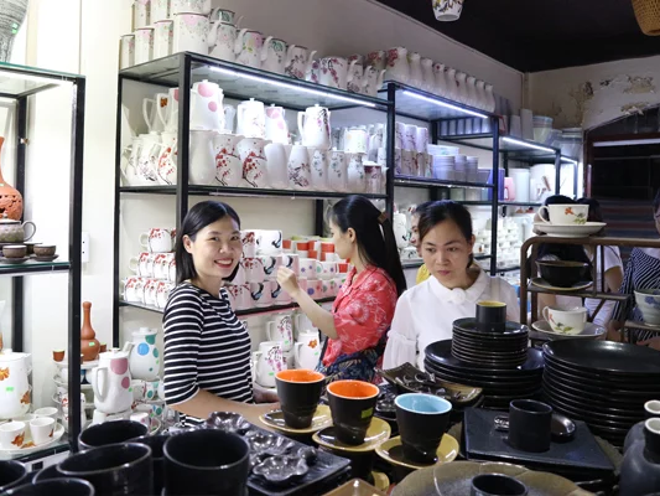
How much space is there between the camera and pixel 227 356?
1695mm

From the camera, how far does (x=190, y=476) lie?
609 mm

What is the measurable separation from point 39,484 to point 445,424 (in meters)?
0.57

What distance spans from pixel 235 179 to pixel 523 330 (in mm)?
1312

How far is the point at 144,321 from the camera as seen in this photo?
241 cm

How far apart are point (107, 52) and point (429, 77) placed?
6.10 ft

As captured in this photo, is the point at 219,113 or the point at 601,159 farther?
the point at 601,159

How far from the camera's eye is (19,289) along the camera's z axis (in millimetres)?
2007

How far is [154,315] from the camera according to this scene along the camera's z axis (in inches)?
96.9

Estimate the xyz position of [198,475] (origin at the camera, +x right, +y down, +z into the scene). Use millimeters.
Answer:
(-140, 242, 608)

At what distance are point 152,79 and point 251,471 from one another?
200 cm

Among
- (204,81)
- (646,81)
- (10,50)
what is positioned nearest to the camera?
(10,50)

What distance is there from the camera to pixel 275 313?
8.70ft

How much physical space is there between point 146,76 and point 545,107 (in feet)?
14.6

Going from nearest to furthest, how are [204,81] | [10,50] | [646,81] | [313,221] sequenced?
[10,50] → [204,81] → [313,221] → [646,81]

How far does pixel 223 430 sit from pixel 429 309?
1.29 m

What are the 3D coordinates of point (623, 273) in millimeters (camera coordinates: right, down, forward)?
(1646, 143, 3263)

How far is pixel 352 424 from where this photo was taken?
924 millimetres

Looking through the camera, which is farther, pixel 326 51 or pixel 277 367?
pixel 326 51

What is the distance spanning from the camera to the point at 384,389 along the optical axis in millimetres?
1205

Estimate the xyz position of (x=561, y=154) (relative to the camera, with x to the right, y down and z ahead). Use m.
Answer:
(2.11, -0.85, 5.29)

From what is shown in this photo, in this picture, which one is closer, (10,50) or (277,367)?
(10,50)

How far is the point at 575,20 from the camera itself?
458 centimetres
